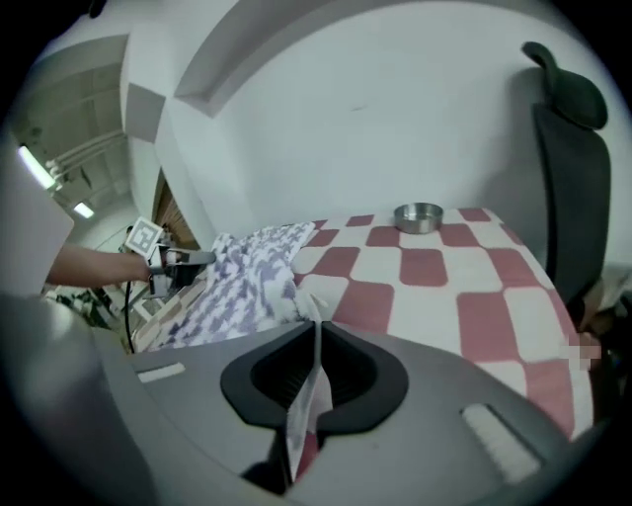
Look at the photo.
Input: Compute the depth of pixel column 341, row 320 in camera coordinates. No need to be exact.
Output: 16 cm
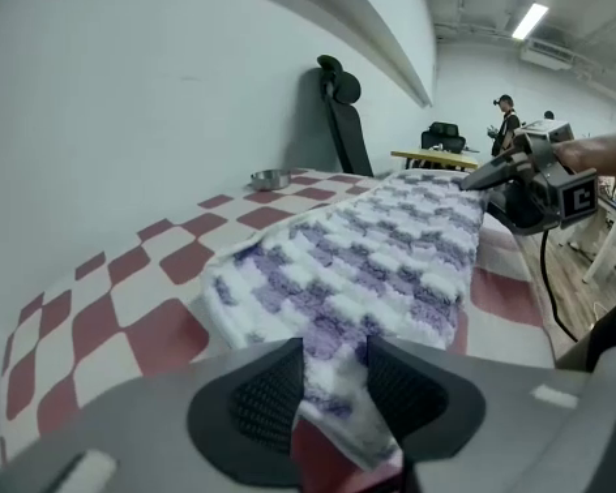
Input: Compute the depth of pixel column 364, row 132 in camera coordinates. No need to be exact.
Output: 111 cm
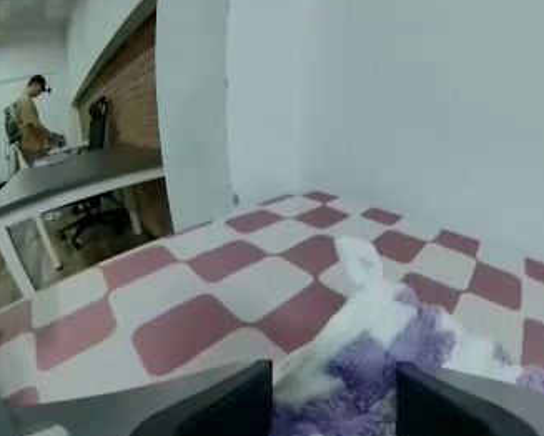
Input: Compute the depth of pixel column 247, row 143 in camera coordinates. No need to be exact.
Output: 51 cm
